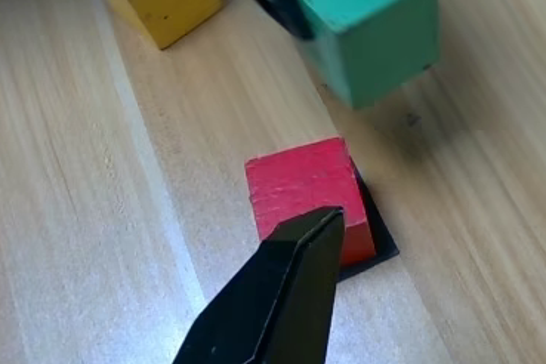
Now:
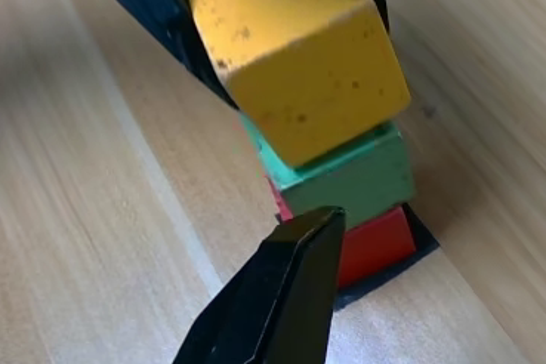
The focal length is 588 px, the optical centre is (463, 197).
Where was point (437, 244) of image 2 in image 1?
[397, 251]
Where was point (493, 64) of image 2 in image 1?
[483, 84]
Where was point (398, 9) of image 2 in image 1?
hidden
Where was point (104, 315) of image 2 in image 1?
[71, 267]
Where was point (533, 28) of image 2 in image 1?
[527, 55]
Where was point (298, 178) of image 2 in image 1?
moved
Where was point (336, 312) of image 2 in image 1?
hidden
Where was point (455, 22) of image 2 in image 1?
[454, 35]
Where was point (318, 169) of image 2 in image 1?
moved
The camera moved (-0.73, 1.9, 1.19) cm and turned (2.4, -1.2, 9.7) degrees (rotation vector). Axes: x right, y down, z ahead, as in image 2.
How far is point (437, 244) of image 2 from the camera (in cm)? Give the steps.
In image 1: (397, 251)
Lens distortion: small
Without the rotation = (397, 251) rotated by (-2.4, 1.2, -9.7) degrees = (421, 285)
Disparity in y = 285 - 244 = 41 px
Pixels from centre = 285 - 197 = 88 px
Depth = (focal length * move down - pixels from centre * move ahead) / disparity = (588 * 1.9 - 88 * 1.19) / 41 = (1117.2 - 104.72) / 41 = 1012.48 / 41 = 24.7 cm
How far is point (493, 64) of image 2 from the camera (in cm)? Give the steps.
In image 1: (483, 84)
Lens distortion: small
Without the rotation = (483, 84) rotated by (-2.4, 1.2, -9.7) degrees = (478, 106)
Disparity in y = 106 - 64 = 42 px
Pixels from centre = 106 - 197 = -91 px
Depth = (focal length * move down - pixels from centre * move ahead) / disparity = (588 * 1.9 - (-91) * 1.19) / 42 = (1117.2 - (-108.29)) / 42 = 1225.49 / 42 = 29.2 cm
